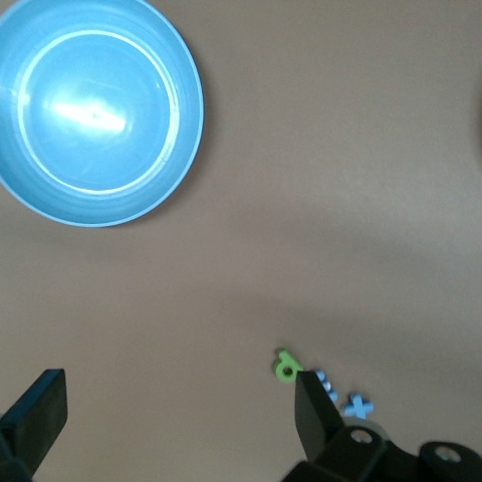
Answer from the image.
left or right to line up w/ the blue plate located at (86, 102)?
Pretty sure it's left.
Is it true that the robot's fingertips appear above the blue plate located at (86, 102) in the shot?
No.
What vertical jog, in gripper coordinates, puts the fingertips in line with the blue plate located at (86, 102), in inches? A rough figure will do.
Shift 7in up.
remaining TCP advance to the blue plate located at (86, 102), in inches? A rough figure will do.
Close to 8in.
